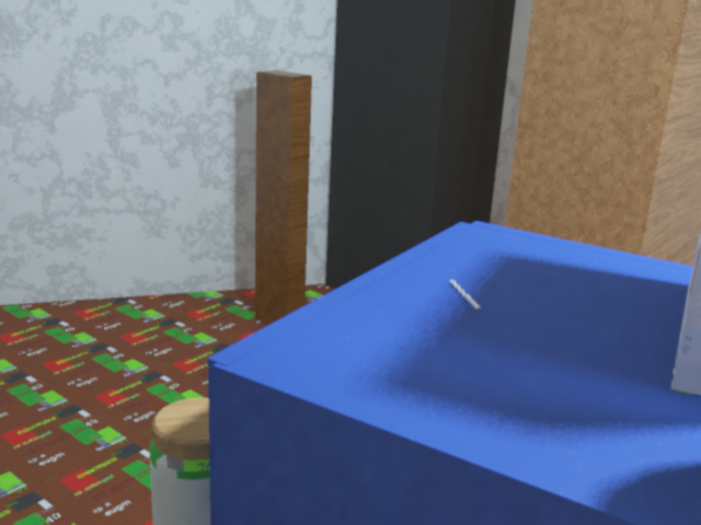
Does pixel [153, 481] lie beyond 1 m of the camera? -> no
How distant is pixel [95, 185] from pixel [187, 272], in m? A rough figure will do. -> ~0.5 m
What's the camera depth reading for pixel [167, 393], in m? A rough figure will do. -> ~2.2 m
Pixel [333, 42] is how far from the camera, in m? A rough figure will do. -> ~2.7 m
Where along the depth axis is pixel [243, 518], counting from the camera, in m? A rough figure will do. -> ~0.4 m
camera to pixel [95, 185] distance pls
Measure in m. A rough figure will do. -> ~2.7 m
